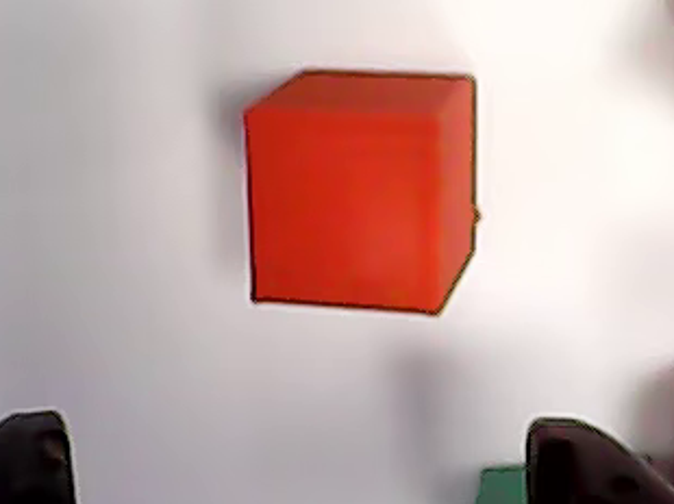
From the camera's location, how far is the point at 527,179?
0.484ft

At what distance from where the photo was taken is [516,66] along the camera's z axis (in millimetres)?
143

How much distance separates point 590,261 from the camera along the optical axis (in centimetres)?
14.8

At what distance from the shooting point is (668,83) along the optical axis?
0.457 feet

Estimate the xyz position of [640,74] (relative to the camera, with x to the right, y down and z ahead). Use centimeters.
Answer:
(3.7, -2.1, 14.0)

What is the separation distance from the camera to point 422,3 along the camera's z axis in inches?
5.64

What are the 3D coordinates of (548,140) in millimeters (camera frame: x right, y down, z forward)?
(26, -14, 145)

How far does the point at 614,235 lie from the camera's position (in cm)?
14.7

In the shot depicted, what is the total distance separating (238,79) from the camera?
5.94 inches

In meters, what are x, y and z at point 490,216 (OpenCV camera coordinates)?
(0.019, -0.004, 0.150)

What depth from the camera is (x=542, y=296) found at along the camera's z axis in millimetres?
151

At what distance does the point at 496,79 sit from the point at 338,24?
0.81 inches

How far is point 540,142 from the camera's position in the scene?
0.146 meters
